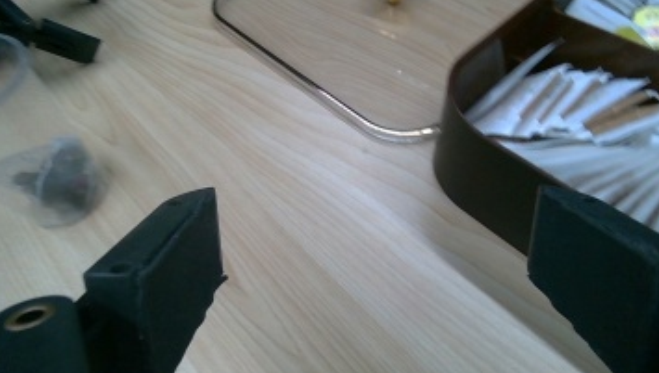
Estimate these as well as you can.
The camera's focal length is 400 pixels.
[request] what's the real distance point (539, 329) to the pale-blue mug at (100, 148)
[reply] I don't see any pale-blue mug in this image.
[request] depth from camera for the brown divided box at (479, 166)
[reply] Approximately 0.194m.
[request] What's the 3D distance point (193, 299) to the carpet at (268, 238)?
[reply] I don't see any carpet in this image.
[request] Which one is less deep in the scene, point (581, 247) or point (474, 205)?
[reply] Point (581, 247), it seems.
